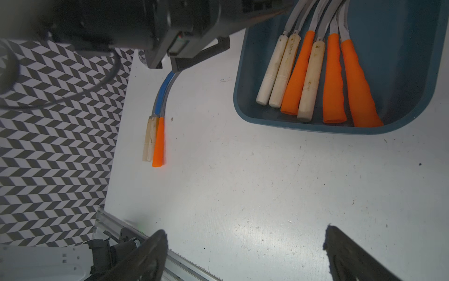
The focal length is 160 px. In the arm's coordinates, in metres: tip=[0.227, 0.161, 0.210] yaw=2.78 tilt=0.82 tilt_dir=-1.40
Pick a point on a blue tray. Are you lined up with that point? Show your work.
Blue tray: at (398, 30)
Spot straight below the gripper: (290, 200)
Gap right in the picture ≈ 0.164 m
Gap up in the picture ≈ 0.227 m
Picture right, in the arm's axes = (cos(yaw), sin(yaw)) = (cos(2.78), sin(2.78)) = (-0.935, 0.354)
Picture up, in the arm's axes = (-sin(yaw), cos(yaw)) = (-0.354, -0.935)
Move = gap right × picture right + gap up × picture up = 0.164 × (-0.935, 0.354) + 0.227 × (-0.354, -0.935) = (-0.234, -0.154) m
Target = tip + move = (0.227, 0.161) + (-0.234, -0.154) = (-0.007, 0.007) m
Length of the move = √((-0.234)² + (-0.154)²) = 0.280 m
Lined up (within 0.02 m)? 0.280 ≥ 0.02, so no
